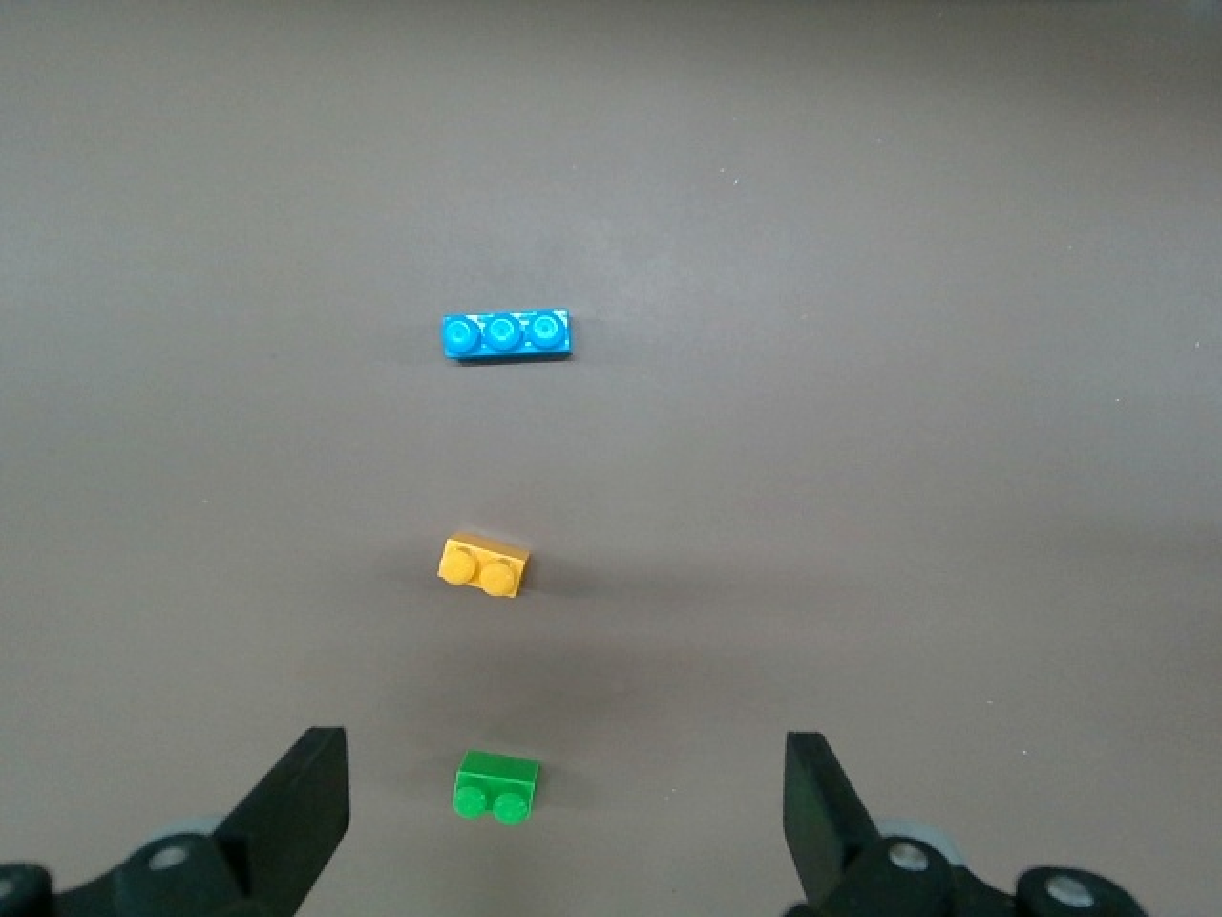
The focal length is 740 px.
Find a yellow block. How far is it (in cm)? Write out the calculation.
Position in the image: (478, 562)
Edge pixels: (444, 554), (521, 576)
Apparent size = sqrt((521 - 444)**2 + (576 - 554)**2) = 80 px
Actual size ~ 6.1 cm
Depth = focal length * actual size / apparent size = 740 * 6.1 / 80 = 56.4 cm
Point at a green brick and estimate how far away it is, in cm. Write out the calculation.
Position in the image: (493, 784)
Edge pixels: (457, 781), (534, 795)
Apparent size = sqrt((534 - 457)**2 + (795 - 781)**2) = 78 px
Actual size ~ 6.2 cm
Depth = focal length * actual size / apparent size = 740 * 6.2 / 78 = 58.8 cm
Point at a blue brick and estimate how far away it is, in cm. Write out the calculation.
Position in the image: (493, 335)
Edge pixels: (441, 337), (569, 333)
Apparent size = sqrt((569 - 441)**2 + (337 - 333)**2) = 128 px
Actual size ~ 9.3 cm
Depth = focal length * actual size / apparent size = 740 * 9.3 / 128 = 53.8 cm
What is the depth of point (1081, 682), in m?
0.624
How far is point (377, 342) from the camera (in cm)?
59.1
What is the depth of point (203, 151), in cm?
57.5
